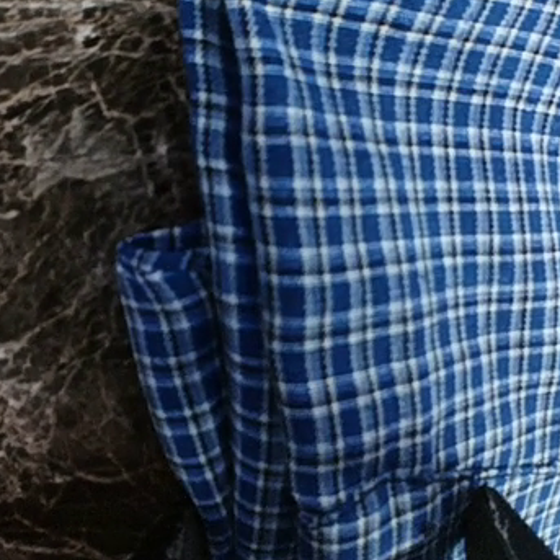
end effector move to the blue cloth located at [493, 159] (L/R, U/D, F/B) (centimeters; positive means right and down and forward):
(2.6, -6.0, 2.5)
